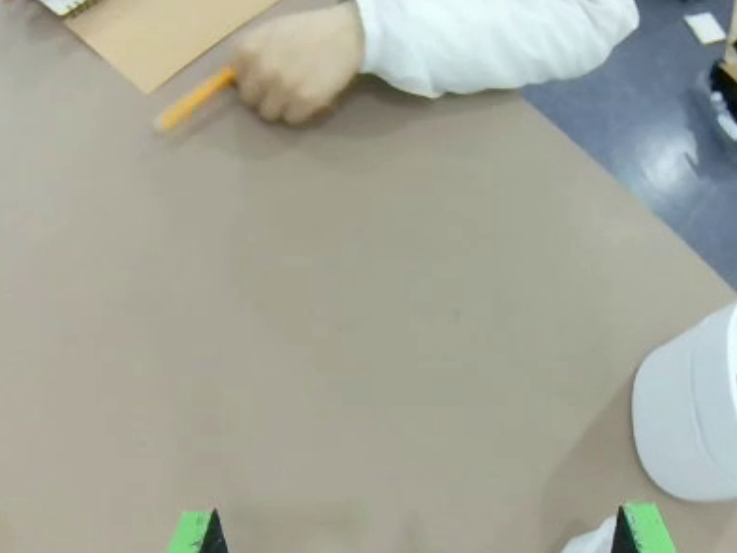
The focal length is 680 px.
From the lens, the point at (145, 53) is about 58.0 cm away.
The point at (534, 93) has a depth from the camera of 172.8 cm.
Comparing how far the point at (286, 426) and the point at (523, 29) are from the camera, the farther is the point at (523, 29).
